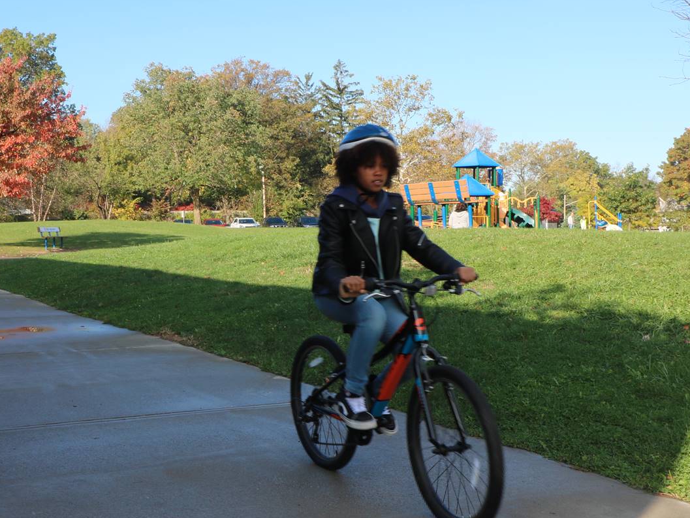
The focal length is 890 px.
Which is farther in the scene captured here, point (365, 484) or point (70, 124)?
point (70, 124)

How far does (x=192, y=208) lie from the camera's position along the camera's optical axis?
239 ft

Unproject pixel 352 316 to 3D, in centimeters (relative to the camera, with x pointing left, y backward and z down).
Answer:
(-3, -477, 30)

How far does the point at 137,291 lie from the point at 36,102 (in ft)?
69.6

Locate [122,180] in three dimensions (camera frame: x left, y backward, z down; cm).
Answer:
(1745, -6838, -613)

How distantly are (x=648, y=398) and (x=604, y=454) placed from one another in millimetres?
1361

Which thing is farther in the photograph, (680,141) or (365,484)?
(680,141)

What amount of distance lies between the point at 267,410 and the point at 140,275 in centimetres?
1012

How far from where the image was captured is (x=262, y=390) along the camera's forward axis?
24.4 feet

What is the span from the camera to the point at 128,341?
10.1 metres

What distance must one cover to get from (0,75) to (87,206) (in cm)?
4045

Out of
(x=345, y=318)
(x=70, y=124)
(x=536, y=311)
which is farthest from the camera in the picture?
(x=70, y=124)

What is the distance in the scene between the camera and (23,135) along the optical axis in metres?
31.6

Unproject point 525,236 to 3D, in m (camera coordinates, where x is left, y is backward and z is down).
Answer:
(-3.24, -16.58, -0.42)

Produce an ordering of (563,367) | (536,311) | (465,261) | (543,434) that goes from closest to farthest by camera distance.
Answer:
(543,434)
(563,367)
(536,311)
(465,261)

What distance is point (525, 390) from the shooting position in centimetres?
715

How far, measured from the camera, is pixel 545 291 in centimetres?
1134

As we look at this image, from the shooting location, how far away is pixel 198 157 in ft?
198

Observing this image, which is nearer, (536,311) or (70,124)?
(536,311)

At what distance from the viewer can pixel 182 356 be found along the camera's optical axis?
914 centimetres

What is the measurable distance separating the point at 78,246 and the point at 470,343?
94.6 feet

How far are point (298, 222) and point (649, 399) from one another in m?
65.4

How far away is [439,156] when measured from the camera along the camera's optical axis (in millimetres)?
67119
